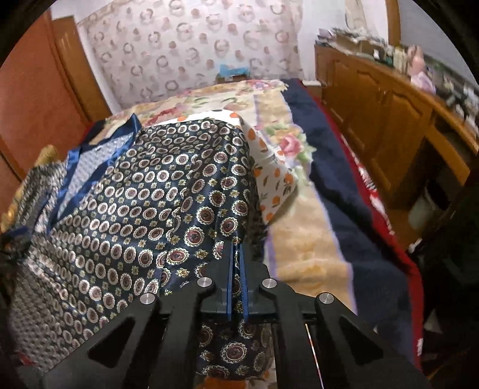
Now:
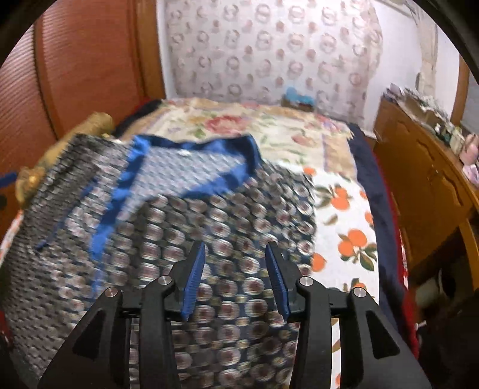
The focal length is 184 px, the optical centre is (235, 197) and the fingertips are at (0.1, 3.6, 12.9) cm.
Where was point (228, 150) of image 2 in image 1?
[124, 132]
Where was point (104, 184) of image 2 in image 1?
[54, 192]
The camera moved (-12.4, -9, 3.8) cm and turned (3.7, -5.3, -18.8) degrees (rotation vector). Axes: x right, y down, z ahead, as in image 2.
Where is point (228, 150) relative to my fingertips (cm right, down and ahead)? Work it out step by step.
Same point in image 1: (124, 132)
Lens distortion: too large to triangulate
Estimated depth ~ 27.4 cm
Right of the camera = (x - centre x) * depth / focal length = (228 - 235) * 27.4 / 184 = -1.0 cm
Down from the camera = (y - centre y) * depth / focal length = (150 - 197) * 27.4 / 184 = -7.0 cm
From the fingertips = (right, down, depth) - fingertips = (-1.0, -7.0, 27.4) - (0.1, 3.6, 12.9) = (-1.1, -10.6, 14.5) cm
Would closing now pinch that exact spot? no
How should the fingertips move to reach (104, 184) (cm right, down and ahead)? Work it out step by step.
Same point in image 1: (54, 192)
Lens distortion: too large to triangulate
Estimated depth ~ 24.2 cm
Right of the camera ~ -21.1 cm
Down from the camera ~ -2.2 cm
From the fingertips = (right, down, depth) - fingertips = (-21.1, -2.2, 24.2) - (0.1, 3.6, 12.9) = (-21.2, -5.8, 11.3) cm
Would closing now pinch that exact spot? no
